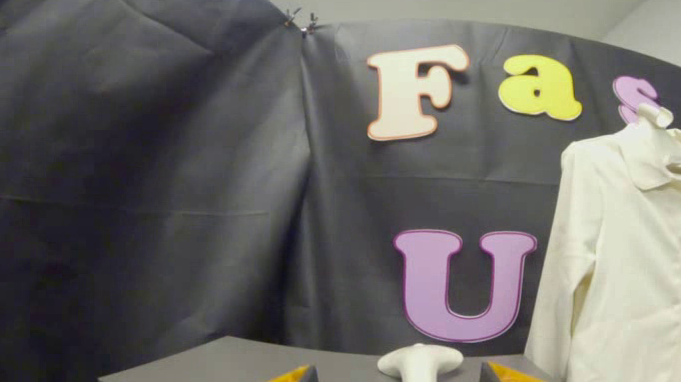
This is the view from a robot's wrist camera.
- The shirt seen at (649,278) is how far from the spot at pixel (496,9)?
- 238.7 cm.
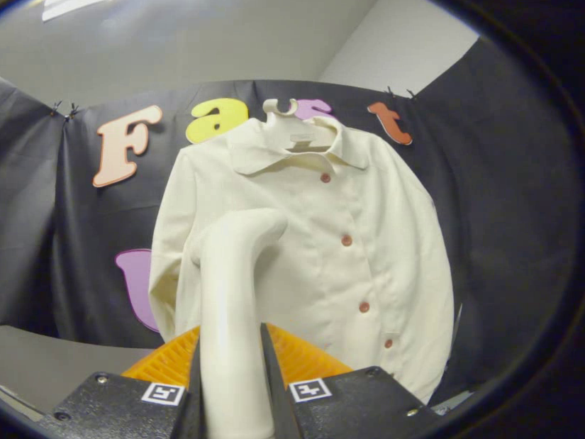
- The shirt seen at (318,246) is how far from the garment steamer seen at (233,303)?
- 17.5 cm.
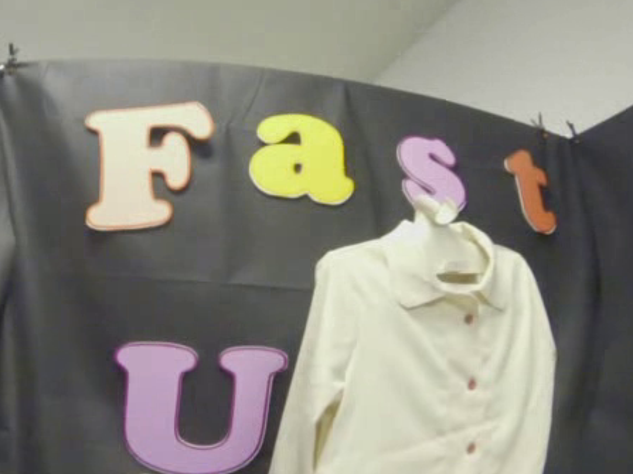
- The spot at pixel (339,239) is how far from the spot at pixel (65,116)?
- 65.3 cm.
